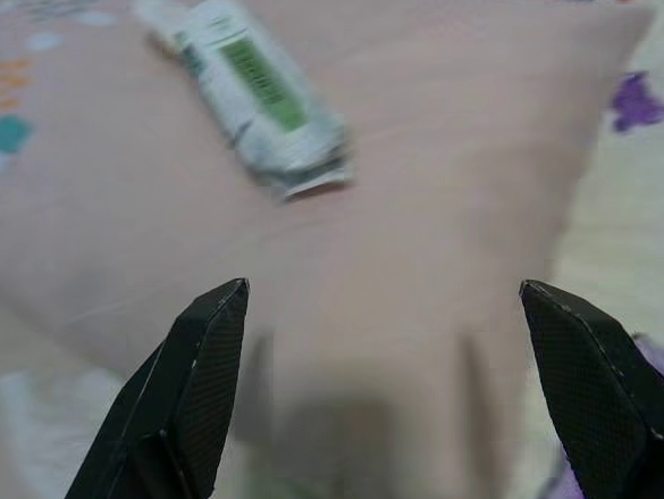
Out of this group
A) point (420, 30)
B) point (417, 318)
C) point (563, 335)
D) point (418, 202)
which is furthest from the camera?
point (420, 30)

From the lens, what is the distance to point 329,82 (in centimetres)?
23.0

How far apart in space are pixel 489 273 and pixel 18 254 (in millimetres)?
216

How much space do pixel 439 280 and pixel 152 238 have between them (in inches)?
4.81

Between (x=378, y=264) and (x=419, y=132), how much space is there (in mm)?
73

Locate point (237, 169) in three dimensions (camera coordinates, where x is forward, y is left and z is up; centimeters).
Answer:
(20.4, 4.1, 3.5)

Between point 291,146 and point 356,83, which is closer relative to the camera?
point 291,146

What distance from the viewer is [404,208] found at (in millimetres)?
191

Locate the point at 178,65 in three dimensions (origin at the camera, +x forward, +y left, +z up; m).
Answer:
(0.253, 0.084, 0.101)

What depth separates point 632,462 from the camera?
6.8 centimetres

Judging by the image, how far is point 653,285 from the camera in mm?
302

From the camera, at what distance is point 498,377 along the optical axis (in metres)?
0.17

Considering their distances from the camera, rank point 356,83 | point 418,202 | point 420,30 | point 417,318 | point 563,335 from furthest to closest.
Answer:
point 420,30, point 356,83, point 418,202, point 417,318, point 563,335

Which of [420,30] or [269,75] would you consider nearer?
[269,75]

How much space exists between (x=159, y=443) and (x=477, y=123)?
0.658 ft

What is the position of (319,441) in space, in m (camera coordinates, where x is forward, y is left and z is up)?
(0.166, 0.004, -0.068)

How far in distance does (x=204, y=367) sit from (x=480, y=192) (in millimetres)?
154

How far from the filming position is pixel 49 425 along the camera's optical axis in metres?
0.27

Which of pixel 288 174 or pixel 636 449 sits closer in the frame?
pixel 636 449

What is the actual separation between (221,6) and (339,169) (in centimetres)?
13.4

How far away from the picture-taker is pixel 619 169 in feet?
1.26

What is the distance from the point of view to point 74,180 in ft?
0.73

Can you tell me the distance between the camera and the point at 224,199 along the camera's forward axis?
19.9 centimetres
